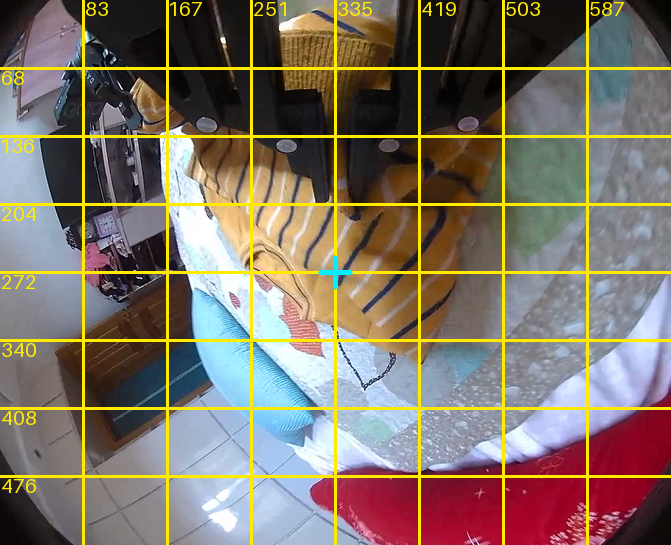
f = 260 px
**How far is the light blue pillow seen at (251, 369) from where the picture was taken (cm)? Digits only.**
48.0

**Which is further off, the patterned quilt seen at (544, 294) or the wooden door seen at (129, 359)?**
wooden door

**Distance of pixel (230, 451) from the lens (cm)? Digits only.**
141.7

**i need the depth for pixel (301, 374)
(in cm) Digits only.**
43.7

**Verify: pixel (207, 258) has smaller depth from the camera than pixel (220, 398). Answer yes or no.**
yes

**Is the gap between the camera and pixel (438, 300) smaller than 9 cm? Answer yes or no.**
no

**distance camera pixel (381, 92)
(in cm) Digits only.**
6.7

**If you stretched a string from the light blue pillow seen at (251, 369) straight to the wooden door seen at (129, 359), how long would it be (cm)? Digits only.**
296.4

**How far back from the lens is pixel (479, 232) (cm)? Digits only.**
16.5

